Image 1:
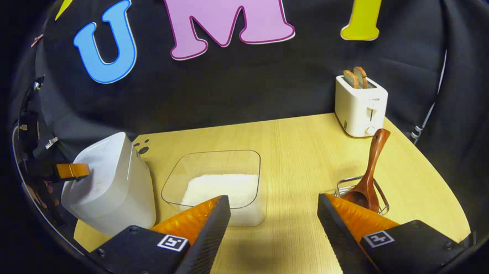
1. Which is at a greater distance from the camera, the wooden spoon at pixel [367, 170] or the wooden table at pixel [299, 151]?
The wooden table.
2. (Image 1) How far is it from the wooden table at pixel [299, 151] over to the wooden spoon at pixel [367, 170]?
Approximately 26.3 centimetres.
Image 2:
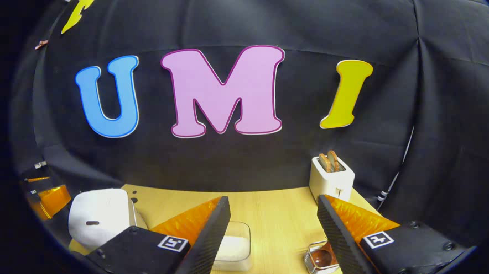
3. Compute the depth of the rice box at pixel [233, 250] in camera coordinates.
Approximately 40.9 centimetres.
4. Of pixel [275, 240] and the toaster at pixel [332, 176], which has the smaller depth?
Pixel [275, 240].
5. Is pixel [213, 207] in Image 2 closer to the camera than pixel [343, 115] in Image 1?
Yes.
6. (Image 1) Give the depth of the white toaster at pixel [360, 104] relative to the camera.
Approximately 40.2 centimetres.
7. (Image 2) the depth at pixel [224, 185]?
Approximately 71.2 centimetres.
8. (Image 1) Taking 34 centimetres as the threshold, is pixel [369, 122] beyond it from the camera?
Yes.
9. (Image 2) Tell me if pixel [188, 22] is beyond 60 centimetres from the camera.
No.
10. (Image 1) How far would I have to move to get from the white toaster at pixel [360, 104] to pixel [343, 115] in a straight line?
Approximately 10.9 centimetres.
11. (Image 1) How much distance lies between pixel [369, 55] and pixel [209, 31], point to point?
Approximately 52.9 centimetres.
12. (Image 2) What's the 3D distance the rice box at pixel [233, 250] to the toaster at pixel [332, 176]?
Approximately 42.0 centimetres.
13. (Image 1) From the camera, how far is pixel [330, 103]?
Approximately 60.6 centimetres.
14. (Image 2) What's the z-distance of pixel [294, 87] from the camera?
Approximately 50.6 centimetres.
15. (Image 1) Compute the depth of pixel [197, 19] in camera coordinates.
Approximately 36.0 centimetres.
